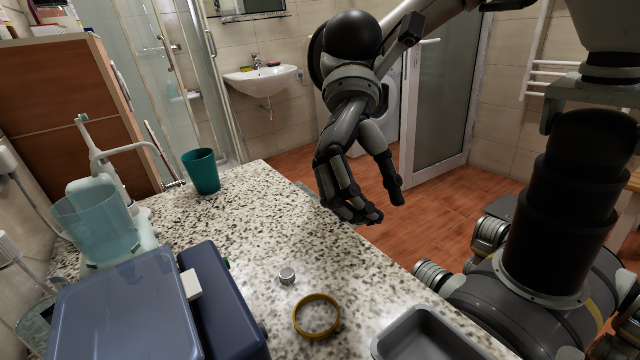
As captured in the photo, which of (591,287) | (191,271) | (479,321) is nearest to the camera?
(191,271)

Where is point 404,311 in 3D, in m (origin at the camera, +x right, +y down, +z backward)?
(0.109, 0.169, -0.367)

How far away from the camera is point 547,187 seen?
0.56 m

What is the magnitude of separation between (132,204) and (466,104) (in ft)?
7.19

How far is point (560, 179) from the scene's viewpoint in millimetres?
533

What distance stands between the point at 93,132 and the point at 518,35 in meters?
2.22

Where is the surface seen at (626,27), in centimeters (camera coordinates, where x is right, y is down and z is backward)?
(42.7, -21.2, -39.8)

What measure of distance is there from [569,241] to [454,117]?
1.71 meters

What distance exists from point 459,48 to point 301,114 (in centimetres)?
155.4

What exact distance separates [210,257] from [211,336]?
10.9cm

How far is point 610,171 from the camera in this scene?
500mm

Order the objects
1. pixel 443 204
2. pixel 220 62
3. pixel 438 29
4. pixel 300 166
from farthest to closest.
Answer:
pixel 300 166 > pixel 220 62 > pixel 443 204 > pixel 438 29

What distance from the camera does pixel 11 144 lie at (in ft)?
1.88

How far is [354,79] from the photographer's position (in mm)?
290

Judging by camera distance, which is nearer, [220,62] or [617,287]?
[617,287]

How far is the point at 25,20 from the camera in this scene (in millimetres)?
1095

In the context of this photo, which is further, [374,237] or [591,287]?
[374,237]

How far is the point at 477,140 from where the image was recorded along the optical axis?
7.341 feet

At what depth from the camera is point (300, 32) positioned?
8.583 ft

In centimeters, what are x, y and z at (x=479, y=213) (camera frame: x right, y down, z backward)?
(101.8, 21.4, -182.3)

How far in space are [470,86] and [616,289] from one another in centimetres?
166.9

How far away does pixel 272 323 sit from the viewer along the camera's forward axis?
14.63 inches

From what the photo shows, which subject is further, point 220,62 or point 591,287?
point 220,62
